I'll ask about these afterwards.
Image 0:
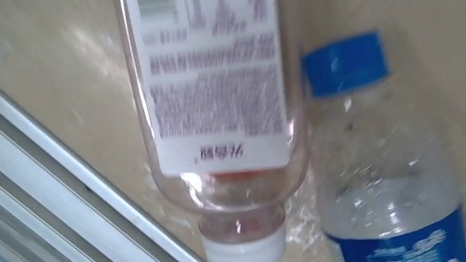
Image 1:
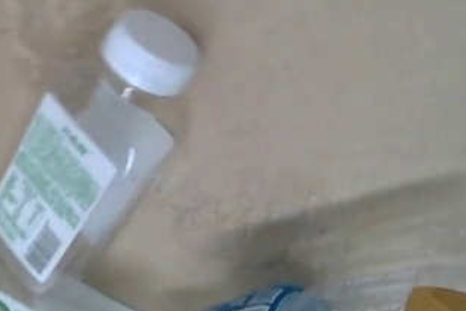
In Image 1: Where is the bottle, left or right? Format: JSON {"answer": "left"}
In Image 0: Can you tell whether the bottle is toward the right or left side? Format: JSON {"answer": "right"}
